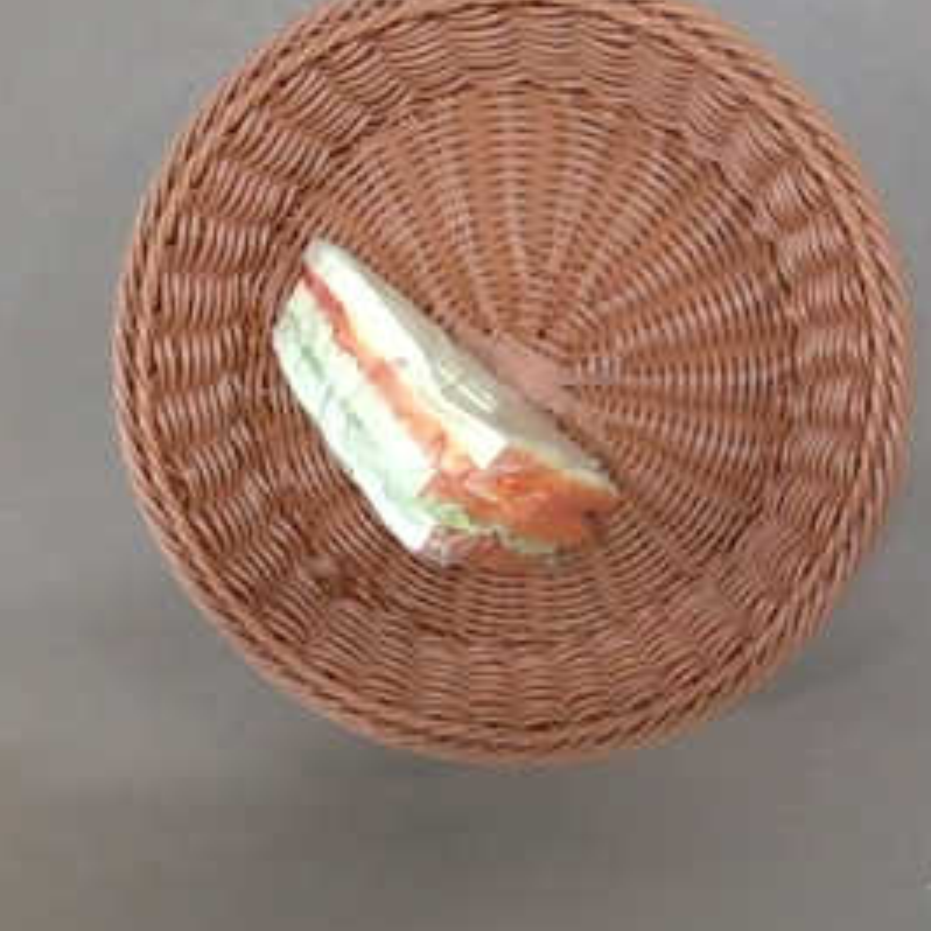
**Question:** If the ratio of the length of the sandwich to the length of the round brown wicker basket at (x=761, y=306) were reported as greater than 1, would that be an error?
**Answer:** yes

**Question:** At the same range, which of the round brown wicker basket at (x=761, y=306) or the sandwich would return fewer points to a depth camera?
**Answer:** the sandwich

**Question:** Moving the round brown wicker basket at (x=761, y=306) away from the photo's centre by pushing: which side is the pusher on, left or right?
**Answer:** left

